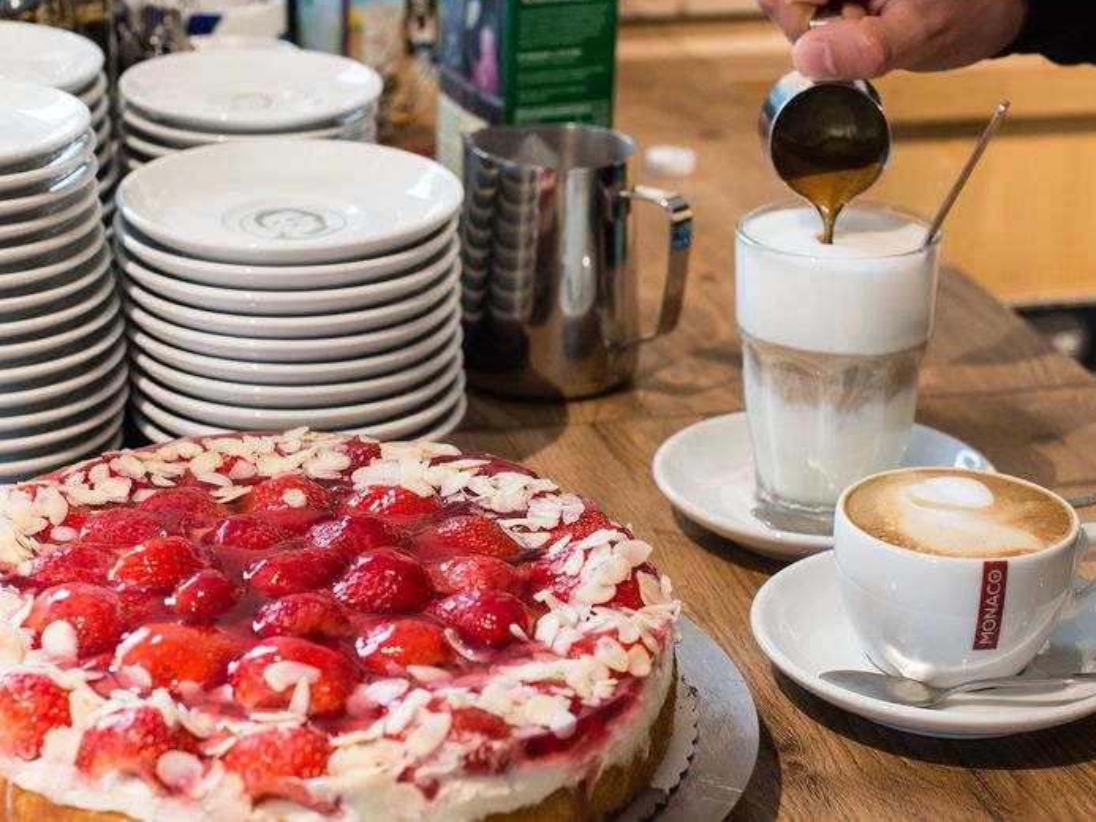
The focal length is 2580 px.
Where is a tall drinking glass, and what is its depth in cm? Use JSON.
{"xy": [829, 348], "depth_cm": 106.4}
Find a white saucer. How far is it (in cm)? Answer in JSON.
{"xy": [826, 645], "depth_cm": 98.4}
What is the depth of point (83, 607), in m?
0.879
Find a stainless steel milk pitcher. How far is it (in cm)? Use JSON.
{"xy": [559, 260], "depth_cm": 119.3}
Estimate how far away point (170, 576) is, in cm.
90.4
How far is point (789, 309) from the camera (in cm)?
106.5
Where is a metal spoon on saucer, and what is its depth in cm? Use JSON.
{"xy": [937, 696], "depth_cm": 93.9}
